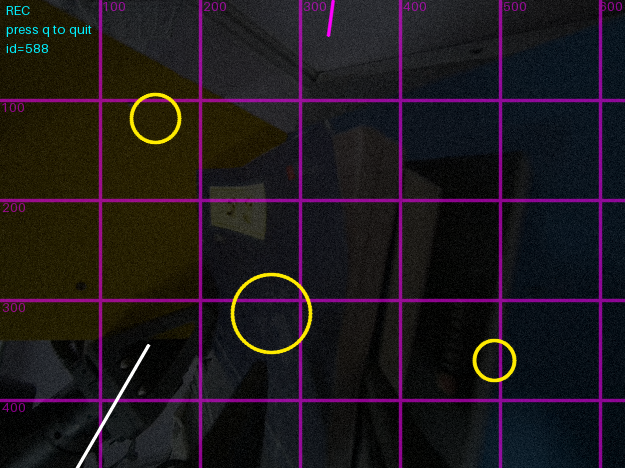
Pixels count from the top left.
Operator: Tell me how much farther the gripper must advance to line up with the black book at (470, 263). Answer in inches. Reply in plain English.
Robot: 0.7 inches forward.
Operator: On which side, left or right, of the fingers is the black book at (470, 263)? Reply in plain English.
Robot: Going by the photo, right.
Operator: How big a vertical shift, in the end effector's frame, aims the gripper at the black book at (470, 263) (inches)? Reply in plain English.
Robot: You need 1.2 inches up.
